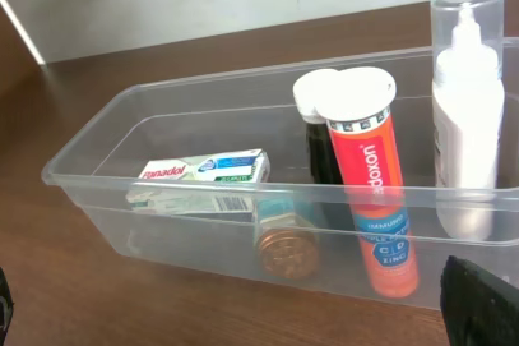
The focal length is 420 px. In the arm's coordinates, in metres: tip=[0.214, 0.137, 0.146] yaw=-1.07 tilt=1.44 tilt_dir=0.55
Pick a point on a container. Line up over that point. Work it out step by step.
Container: at (218, 112)
Where the gripper would land: below the image
Offset right in the image ≈ -0.030 m
Offset up in the image ≈ 0.262 m
Image right, in the arm's axes = (cos(yaw), sin(yaw)) = (cos(-1.07), sin(-1.07)) = (0.480, -0.877)
Image up, in the arm's axes = (-sin(yaw), cos(yaw)) = (0.877, 0.480)
Move = offset right · image right + offset up · image up = -0.030 · (0.480, -0.877) + 0.262 · (0.877, 0.480) = (0.215, 0.152) m
Target = tip + move = (0.214, 0.137) + (0.215, 0.152) = (0.429, 0.289) m
Distance to move = √(0.215² + 0.152²) = 0.263 m
Lined up before the move (within 0.02 m)? 0.263 ≥ 0.02, so no
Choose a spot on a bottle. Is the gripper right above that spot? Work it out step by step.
Bottle: at (468, 86)
Where the gripper would land: below the image
Offset right in the image ≈ 0.116 m
Offset up in the image ≈ 0.125 m
Image right, in the arm's axes = (cos(yaw), sin(yaw)) = (cos(-1.07), sin(-1.07)) = (0.480, -0.877)
Image up, in the arm's axes = (-sin(yaw), cos(yaw)) = (0.877, 0.480)
Move = offset right · image right + offset up · image up = 0.116 · (0.480, -0.877) + 0.125 · (0.877, 0.480) = (0.165, -0.042) m
Target = tip + move = (0.214, 0.137) + (0.165, -0.042) = (0.379, 0.095) m
Distance to move = √(0.165² + (-0.042)²) = 0.170 m
Lined up (within 0.02 m)? 0.170 ≥ 0.02, so no
